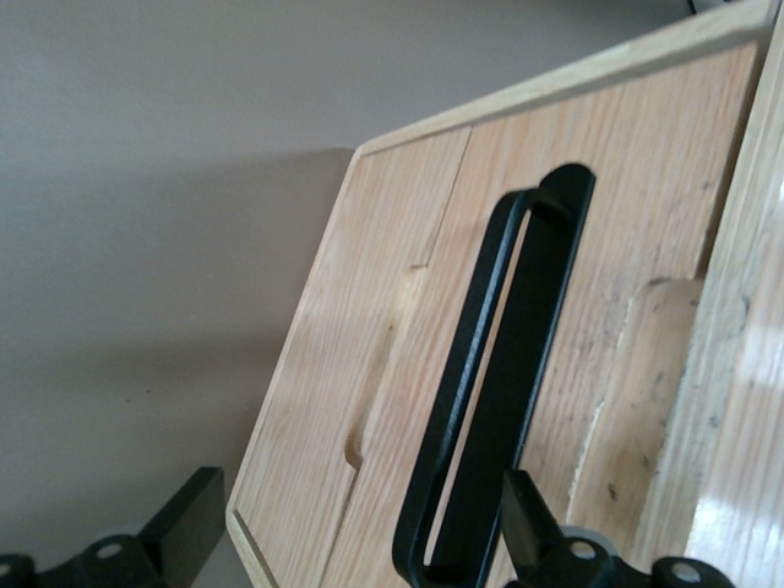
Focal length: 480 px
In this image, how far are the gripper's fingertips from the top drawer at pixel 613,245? 11.7 centimeters away.
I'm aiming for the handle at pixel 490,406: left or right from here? right
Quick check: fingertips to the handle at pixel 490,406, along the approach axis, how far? About 1.5 centimeters along the axis.
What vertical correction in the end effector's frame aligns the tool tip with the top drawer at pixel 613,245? Go 7.0 centimeters up.
